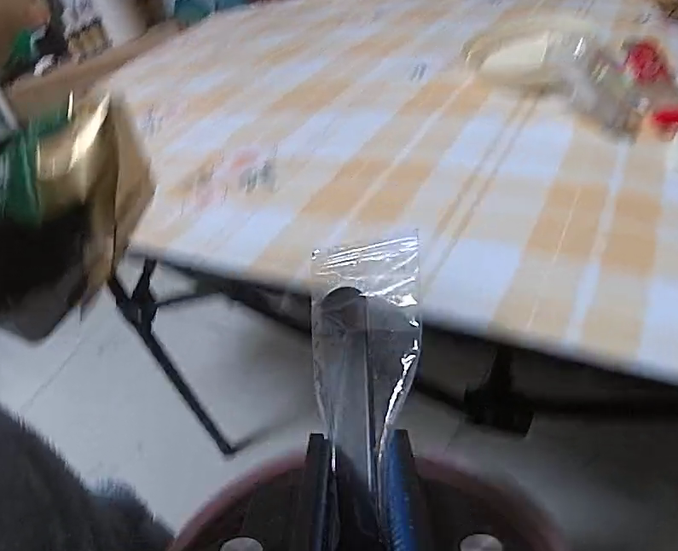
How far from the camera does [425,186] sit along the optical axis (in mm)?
234

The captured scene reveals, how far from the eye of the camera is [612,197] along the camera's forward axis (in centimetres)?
19.8

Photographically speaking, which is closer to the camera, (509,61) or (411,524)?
(411,524)

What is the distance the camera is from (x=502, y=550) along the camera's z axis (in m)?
0.07

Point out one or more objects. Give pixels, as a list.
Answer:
- clear-wrapped black plastic fork (363, 337)

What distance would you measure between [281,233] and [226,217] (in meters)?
0.04

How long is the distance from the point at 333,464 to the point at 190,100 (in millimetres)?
409

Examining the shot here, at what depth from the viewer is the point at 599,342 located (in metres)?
0.15

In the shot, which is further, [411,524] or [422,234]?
[422,234]

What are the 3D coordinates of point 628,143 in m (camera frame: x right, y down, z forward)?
(0.140, -0.068, 0.225)

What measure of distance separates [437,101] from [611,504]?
0.53 m

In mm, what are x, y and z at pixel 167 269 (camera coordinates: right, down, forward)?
(-86, -4, 254)

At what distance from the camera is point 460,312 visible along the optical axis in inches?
6.77

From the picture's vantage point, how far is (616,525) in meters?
0.52

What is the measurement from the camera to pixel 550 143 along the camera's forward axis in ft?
0.78

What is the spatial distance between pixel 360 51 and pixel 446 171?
228mm

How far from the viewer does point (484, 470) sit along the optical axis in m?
0.63

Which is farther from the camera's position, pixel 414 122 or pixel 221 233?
pixel 414 122
